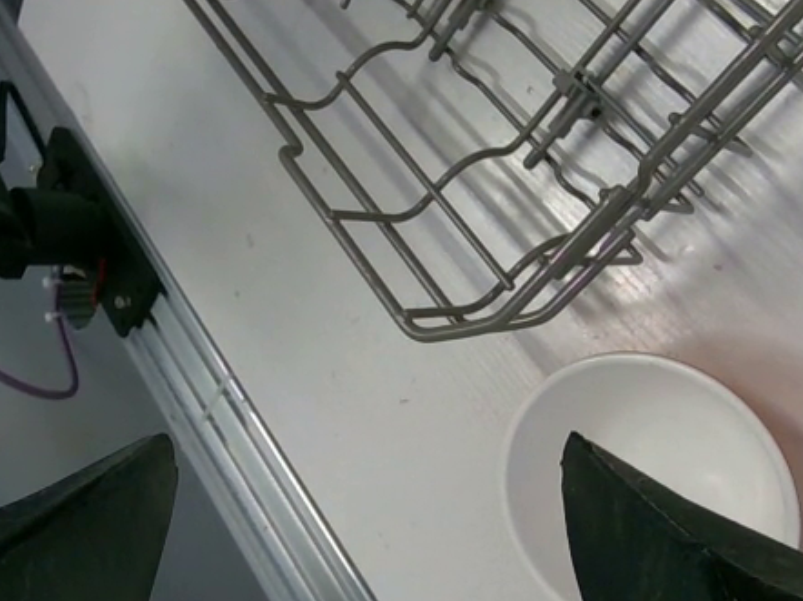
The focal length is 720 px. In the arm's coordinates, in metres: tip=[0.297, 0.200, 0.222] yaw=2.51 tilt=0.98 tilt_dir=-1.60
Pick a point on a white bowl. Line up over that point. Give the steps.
White bowl: at (656, 413)
Spot straight below the gripper: (659, 374)
Error right in the picture ≈ -0.013 m
Error up in the picture ≈ -0.022 m
Picture right, in the arm's axes = (cos(yaw), sin(yaw)) = (cos(2.51), sin(2.51)) = (-0.807, 0.590)
Picture up, in the arm's axes = (-sin(yaw), cos(yaw)) = (-0.590, -0.807)
Move = error right × picture right + error up × picture up = -0.013 × (-0.807, 0.590) + (-0.022) × (-0.590, -0.807) = (0.023, 0.010) m
Goal = tip + move = (0.297, 0.200) + (0.023, 0.010) = (0.320, 0.210) m
Distance to move = √(0.023² + 0.010²) = 0.025 m
Already lined up (within 0.02 m)? 0.025 ≥ 0.02, so no
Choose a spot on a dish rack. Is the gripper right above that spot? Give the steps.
Dish rack: at (725, 19)
Spot straight below the gripper: (659, 374)
Error right in the picture ≈ 0.007 m
Error up in the picture ≈ 0.138 m
Picture right, in the arm's axes = (cos(yaw), sin(yaw)) = (cos(2.51), sin(2.51)) = (-0.807, 0.590)
Picture up, in the arm's axes = (-sin(yaw), cos(yaw)) = (-0.590, -0.807)
Move = error right × picture right + error up × picture up = 0.007 × (-0.807, 0.590) + 0.138 × (-0.590, -0.807) = (-0.087, -0.107) m
Goal = tip + move = (0.297, 0.200) + (-0.087, -0.107) = (0.210, 0.093) m
Distance to move = √((-0.087)² + (-0.107)²) = 0.138 m
Lined up (within 0.02 m)? 0.138 ≥ 0.02, so no
